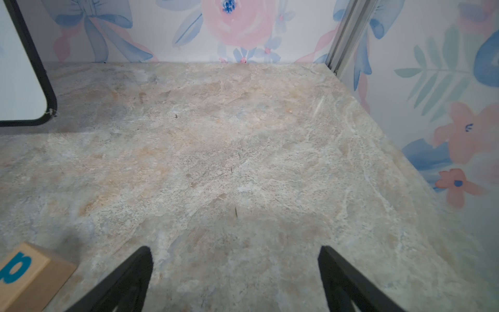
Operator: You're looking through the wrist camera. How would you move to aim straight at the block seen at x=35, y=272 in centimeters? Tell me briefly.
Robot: Go 13.2 centimeters left and 2.6 centimeters down.
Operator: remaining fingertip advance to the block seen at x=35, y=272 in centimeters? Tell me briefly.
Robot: 0.6 centimeters or so.
